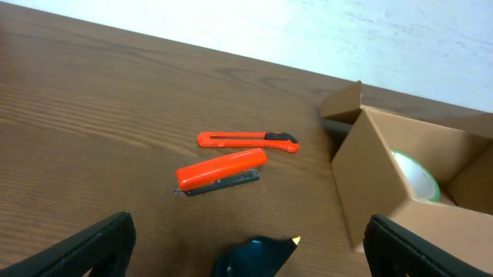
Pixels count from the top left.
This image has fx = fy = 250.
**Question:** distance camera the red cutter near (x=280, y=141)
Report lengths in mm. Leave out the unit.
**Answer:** 362

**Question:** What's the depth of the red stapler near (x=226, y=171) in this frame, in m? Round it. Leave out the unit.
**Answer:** 0.27

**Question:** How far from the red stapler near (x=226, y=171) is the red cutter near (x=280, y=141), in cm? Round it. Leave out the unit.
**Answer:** 12

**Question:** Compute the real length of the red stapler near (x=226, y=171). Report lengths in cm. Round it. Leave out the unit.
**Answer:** 10

